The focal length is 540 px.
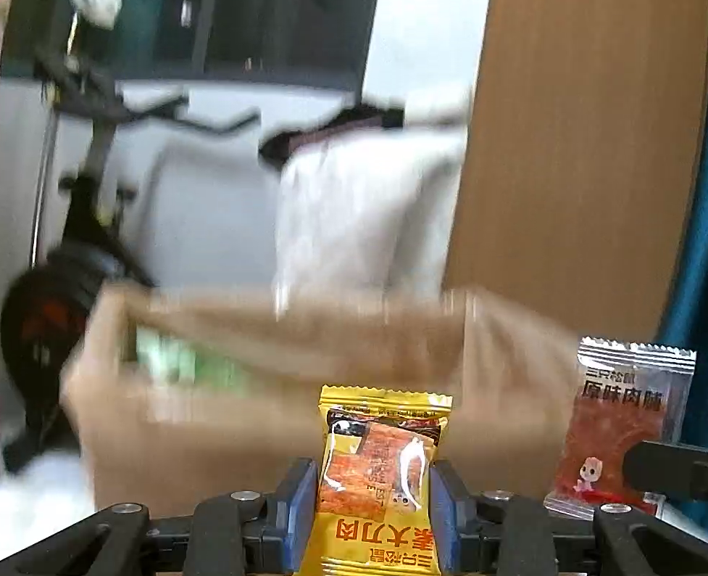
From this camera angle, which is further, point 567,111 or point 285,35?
point 285,35

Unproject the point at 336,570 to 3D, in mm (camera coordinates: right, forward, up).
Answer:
(-5, 122, -70)

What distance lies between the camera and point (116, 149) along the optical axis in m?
1.42

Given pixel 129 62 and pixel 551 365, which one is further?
pixel 129 62

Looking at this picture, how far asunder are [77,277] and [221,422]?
112.8 cm

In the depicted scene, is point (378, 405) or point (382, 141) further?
point (382, 141)

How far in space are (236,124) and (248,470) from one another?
46.83 inches

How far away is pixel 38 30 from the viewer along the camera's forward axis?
1.40 meters

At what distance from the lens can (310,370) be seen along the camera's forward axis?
0.41 m

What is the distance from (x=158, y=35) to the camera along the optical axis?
150.1 cm

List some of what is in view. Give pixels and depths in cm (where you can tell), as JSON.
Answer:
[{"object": "wooden panel", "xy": [584, 93], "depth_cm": 62.2}, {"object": "exercise bike", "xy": [84, 231], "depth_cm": 115.5}, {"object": "yellow snack packet", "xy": [377, 499], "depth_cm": 13.7}, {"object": "silver-and-red jerky packet", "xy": [627, 412]}, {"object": "open cardboard box", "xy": [309, 405]}]

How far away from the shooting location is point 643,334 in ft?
2.18

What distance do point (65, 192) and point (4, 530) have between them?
0.97m

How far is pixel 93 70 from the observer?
3.876ft

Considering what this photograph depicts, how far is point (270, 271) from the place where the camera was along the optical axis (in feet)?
4.54

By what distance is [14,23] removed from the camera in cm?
130.1

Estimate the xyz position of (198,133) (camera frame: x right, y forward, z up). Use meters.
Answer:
(-0.415, 1.366, 0.416)

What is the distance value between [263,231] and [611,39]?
97.6 centimetres
